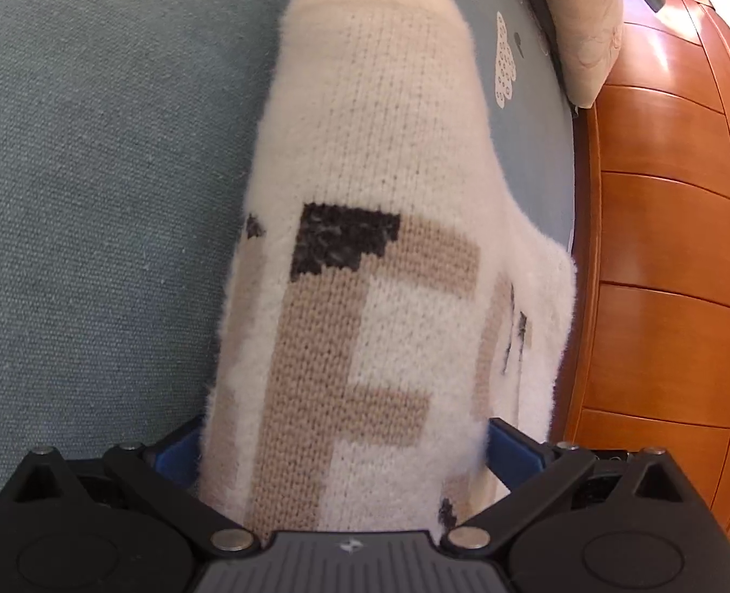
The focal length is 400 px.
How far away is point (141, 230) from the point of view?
0.10 meters

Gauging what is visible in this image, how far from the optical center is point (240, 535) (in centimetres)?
5.9

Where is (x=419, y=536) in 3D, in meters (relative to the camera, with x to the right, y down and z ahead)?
(0.010, 0.041, 0.060)

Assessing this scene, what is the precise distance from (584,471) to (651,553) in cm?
3.5

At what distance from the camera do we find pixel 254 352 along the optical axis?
0.10 m

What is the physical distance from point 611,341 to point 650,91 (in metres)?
0.69

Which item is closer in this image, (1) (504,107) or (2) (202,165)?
(2) (202,165)

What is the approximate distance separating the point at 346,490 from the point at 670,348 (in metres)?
0.88

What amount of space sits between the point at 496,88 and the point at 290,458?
355mm

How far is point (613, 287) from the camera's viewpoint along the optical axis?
0.76 m

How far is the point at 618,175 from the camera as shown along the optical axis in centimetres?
79.0

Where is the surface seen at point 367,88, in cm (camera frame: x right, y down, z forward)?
(0.1, -5.9, 10.5)

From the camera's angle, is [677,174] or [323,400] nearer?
[323,400]

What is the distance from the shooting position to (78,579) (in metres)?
0.04

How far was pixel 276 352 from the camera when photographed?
0.10 meters

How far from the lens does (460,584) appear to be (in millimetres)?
48

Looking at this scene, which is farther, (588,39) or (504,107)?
(588,39)

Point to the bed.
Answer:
(58, 205)
